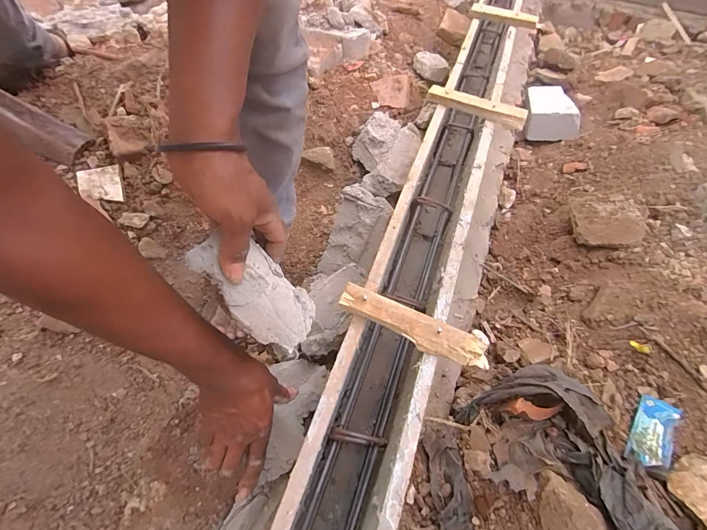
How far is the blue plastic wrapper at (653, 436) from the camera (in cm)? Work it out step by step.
Edges: (660, 399), (645, 467)
True span ≈ 8.9 cm
Span in pixels = √((660 − 645)² + (467 − 399)²) = 70 px
Focal length ≈ 350 px
Distance from the camera = focal length × true span ÷ span in pixels = 350 × 8.9 ÷ 70 = 44.5 cm
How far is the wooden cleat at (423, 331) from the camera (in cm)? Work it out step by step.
Edges: (339, 300), (486, 357)
True span ≈ 18.1 cm
Span in pixels = √((486 − 339)² + (357 − 300)²) = 158 px
Distance from the camera = focal length × true span ÷ span in pixels = 350 × 18.1 ÷ 158 = 40.1 cm
